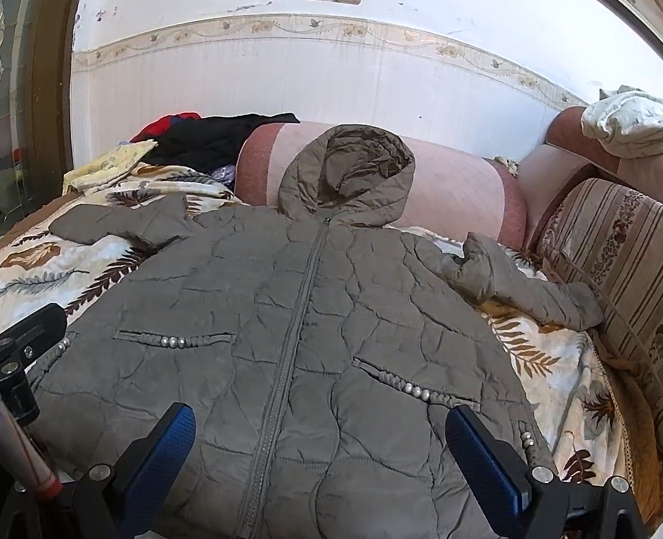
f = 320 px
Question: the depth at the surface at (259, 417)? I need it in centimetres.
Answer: About 23.4cm.

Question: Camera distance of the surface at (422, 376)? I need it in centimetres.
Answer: The surface at (422, 376) sits about 30.5cm away.

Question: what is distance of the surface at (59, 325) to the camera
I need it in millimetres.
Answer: Close to 109mm.

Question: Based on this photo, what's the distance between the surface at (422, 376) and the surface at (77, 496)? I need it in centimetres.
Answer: About 31.1cm, straight-line.

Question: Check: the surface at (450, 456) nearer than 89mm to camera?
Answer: no

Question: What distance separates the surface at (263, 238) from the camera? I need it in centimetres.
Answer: Close to 53.8cm.

